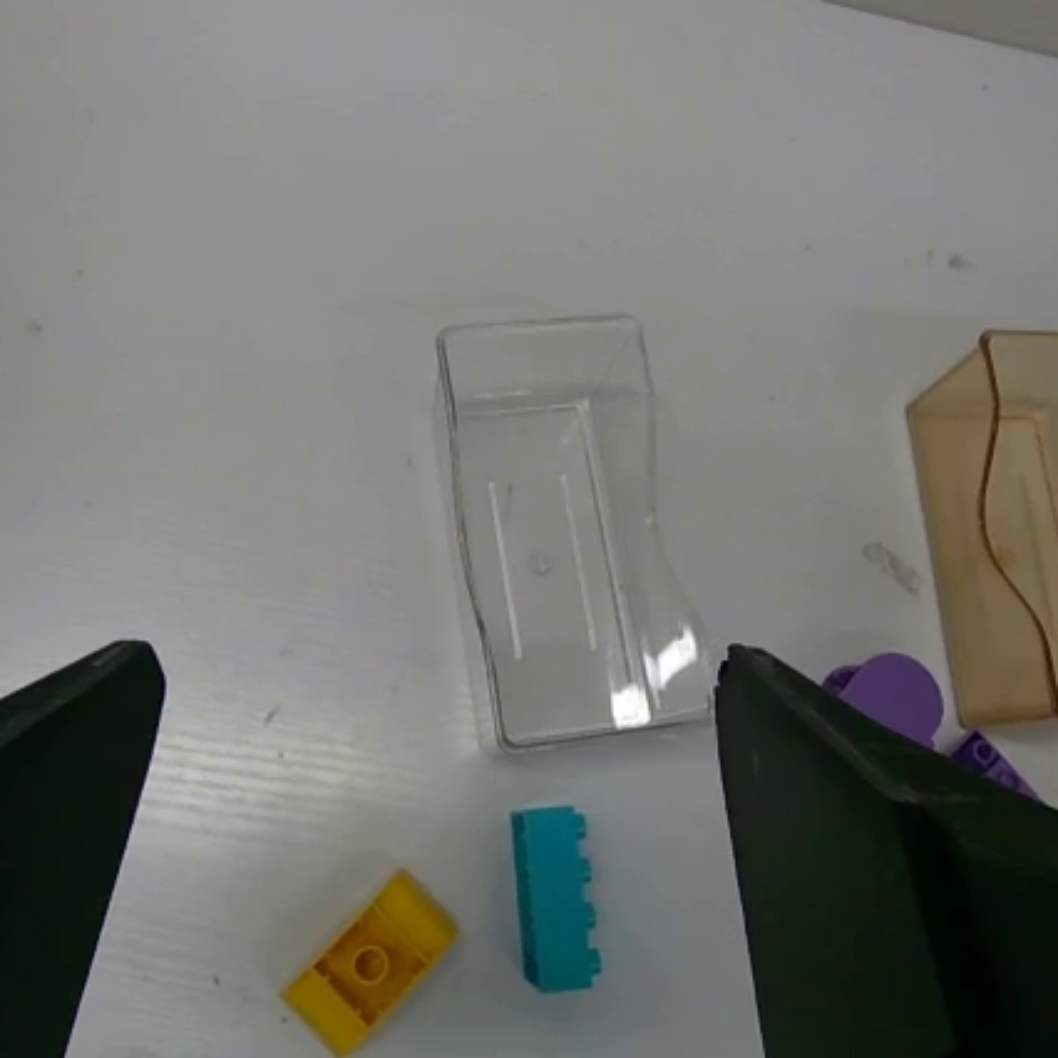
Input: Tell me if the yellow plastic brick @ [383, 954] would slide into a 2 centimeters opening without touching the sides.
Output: No.
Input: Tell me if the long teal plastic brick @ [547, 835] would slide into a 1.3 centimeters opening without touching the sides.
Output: No.
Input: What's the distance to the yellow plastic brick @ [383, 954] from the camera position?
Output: 34.2 centimeters.
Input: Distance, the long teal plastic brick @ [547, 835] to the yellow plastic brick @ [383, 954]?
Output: 7.1 centimeters.
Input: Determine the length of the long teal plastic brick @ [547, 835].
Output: 6.3 centimeters.
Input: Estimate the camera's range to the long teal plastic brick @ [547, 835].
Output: 35.4 centimeters.
